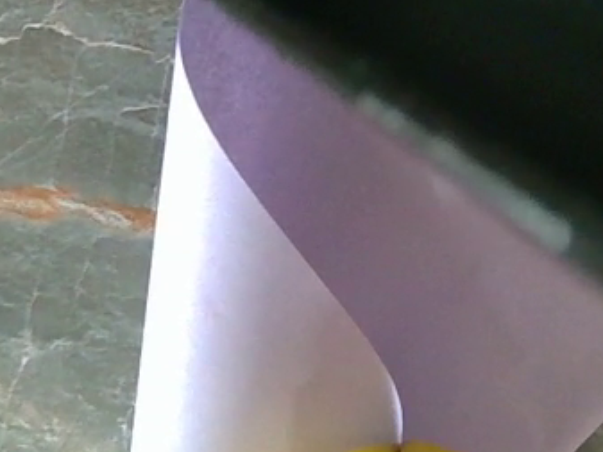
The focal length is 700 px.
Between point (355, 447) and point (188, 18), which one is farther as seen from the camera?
point (188, 18)

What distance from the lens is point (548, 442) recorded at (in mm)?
93

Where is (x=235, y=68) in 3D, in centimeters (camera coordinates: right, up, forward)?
(-1.0, 2.4, 11.0)

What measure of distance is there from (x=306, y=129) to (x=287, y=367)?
35 millimetres

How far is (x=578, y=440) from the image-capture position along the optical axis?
0.096 metres

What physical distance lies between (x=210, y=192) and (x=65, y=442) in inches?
2.04

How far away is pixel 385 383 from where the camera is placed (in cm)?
9.3

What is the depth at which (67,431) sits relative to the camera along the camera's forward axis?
124mm

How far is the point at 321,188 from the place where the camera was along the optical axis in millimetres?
103

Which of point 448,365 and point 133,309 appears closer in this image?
point 448,365

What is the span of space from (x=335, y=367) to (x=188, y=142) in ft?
0.135

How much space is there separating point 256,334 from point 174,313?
0.044 ft

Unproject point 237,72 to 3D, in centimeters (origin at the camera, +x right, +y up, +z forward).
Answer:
(-1.0, 2.4, 11.0)

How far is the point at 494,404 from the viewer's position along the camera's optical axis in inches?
3.61

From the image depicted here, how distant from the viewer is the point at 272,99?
108mm

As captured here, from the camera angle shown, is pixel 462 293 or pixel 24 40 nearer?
pixel 462 293

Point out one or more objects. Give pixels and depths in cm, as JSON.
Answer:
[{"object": "paper", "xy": [274, 311], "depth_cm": 10.0}]

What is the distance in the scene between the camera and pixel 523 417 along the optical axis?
9.2 centimetres
